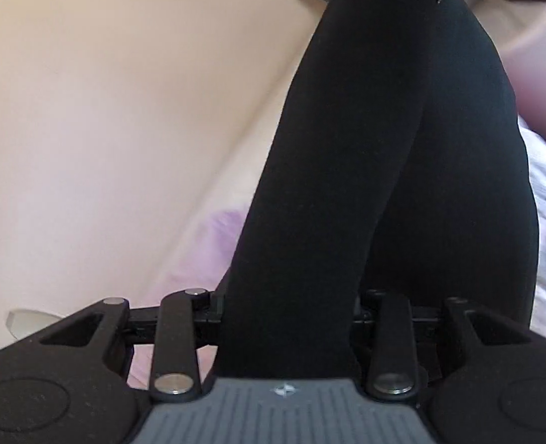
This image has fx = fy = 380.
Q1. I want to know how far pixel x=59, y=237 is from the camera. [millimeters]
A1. 1256

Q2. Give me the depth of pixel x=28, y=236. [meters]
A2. 1.226

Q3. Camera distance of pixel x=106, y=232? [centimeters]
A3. 127.3

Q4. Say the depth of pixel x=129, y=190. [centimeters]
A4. 119.2

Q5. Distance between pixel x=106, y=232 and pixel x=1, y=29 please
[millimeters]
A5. 795

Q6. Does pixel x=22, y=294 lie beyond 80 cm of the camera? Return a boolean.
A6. true

